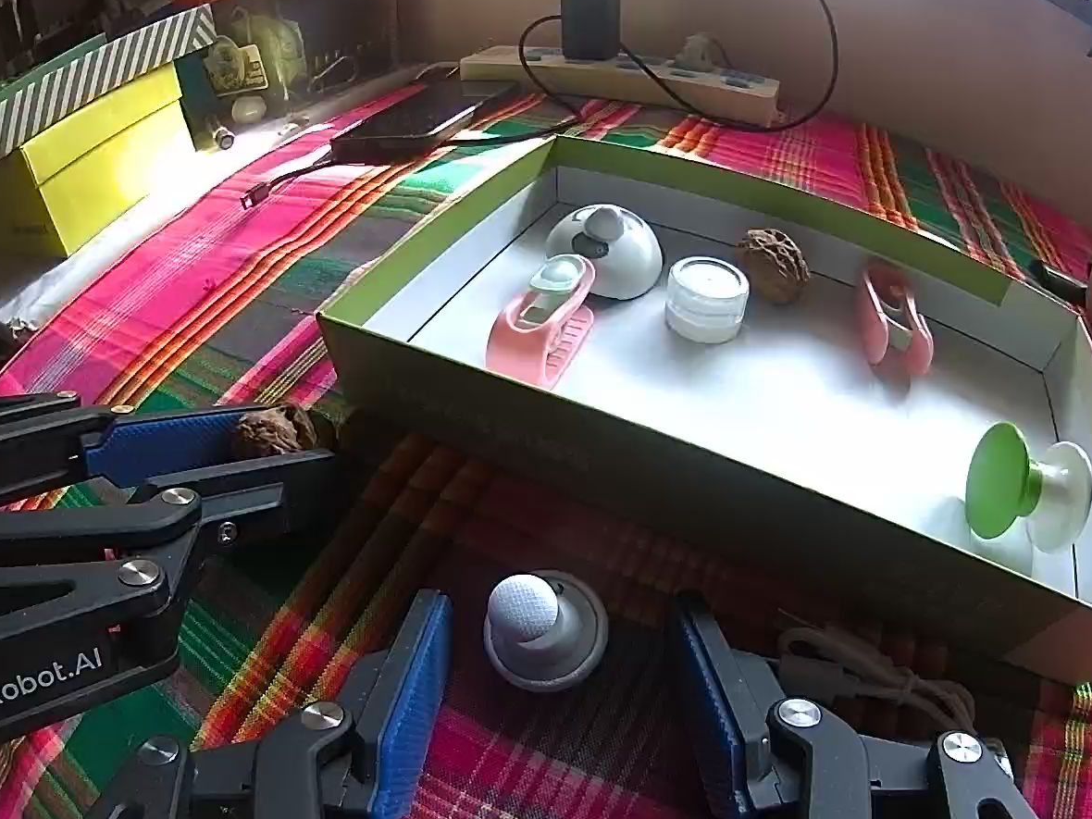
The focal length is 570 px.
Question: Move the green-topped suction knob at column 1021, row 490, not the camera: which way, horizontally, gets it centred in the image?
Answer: left

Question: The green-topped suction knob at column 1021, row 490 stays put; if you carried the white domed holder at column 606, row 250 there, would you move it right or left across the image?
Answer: right

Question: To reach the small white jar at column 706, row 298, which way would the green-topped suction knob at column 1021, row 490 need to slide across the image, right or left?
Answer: left

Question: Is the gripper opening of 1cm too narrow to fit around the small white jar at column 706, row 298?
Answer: yes

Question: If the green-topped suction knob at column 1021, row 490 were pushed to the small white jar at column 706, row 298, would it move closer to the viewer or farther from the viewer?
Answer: farther

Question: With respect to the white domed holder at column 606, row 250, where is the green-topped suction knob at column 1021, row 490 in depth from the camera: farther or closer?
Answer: closer

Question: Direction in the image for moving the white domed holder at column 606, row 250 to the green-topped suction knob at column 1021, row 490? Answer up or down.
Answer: down

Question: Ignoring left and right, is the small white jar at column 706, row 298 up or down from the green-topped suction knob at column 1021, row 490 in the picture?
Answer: up

